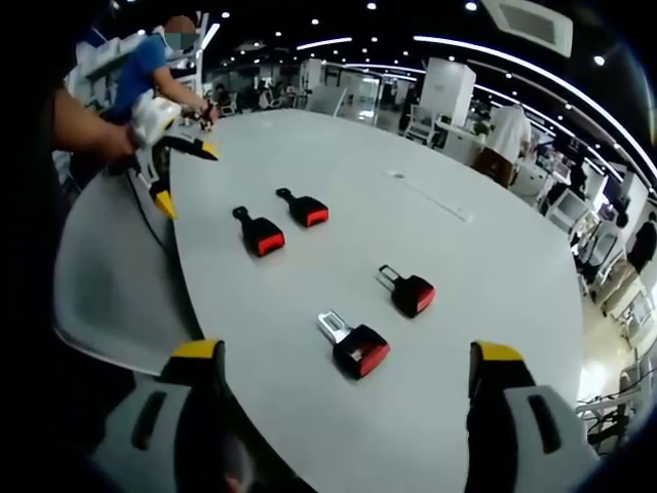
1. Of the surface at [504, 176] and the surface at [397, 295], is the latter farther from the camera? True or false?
false
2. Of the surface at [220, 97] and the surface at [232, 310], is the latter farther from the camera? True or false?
false
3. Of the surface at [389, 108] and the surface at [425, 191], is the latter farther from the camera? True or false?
false
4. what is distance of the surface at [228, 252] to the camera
around 31.6 centimeters
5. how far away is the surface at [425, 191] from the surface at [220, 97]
around 519.4 centimeters
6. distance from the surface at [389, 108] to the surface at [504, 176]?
around 359.5 centimeters
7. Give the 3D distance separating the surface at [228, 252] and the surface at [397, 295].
around 26.2 centimeters
